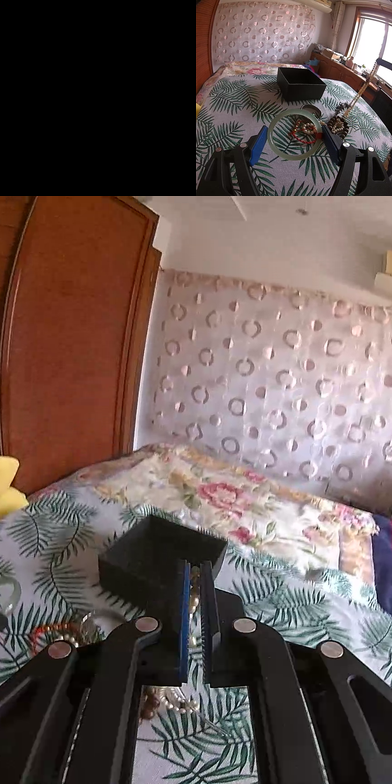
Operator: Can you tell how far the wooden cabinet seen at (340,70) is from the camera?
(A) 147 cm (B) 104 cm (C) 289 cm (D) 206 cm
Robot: A
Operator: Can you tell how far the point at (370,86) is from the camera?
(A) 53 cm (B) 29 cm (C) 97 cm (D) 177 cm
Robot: C
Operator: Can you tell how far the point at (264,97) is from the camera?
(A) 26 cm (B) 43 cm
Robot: A
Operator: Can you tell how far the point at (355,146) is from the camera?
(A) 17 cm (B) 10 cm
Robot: A
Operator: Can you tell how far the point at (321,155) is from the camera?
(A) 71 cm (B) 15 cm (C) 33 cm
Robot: B
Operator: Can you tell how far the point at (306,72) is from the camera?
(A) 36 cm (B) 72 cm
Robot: A
